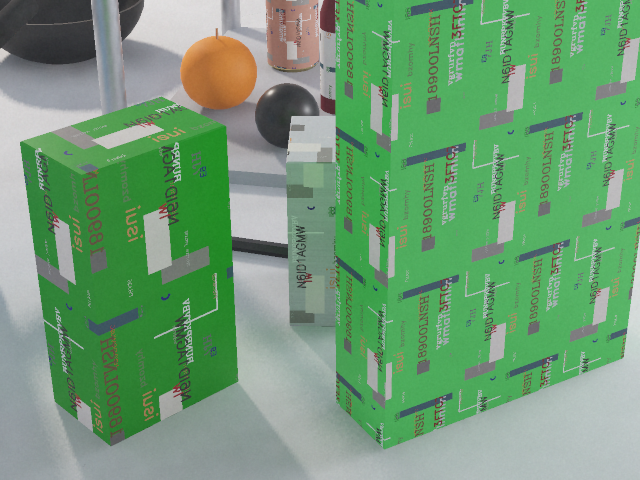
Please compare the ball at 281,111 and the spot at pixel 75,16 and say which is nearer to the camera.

The nearer to the camera, of the ball at 281,111 and the spot at pixel 75,16, is the ball at 281,111.

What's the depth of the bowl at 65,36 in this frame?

Along the camera's viewing axis, the bowl at 65,36 is 49.2 in out.

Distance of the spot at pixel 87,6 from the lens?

Along the camera's viewing axis, the spot at pixel 87,6 is 55.1 in out.

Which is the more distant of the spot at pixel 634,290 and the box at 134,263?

Looking at the spot at pixel 634,290 and the box at 134,263, the one further back is the spot at pixel 634,290.

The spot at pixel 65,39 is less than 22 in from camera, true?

No.

